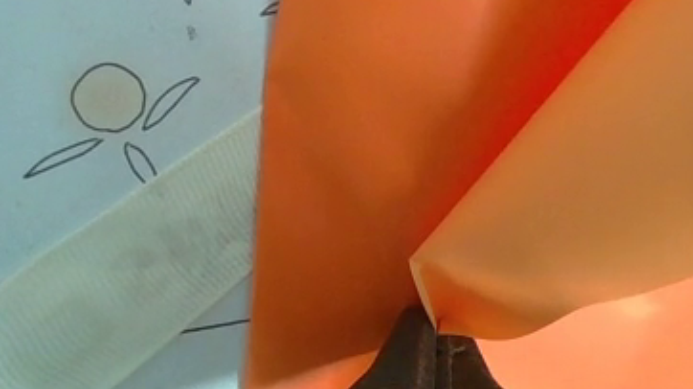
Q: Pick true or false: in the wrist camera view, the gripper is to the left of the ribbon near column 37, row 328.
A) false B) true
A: A
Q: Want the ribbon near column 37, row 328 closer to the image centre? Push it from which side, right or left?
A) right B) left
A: B
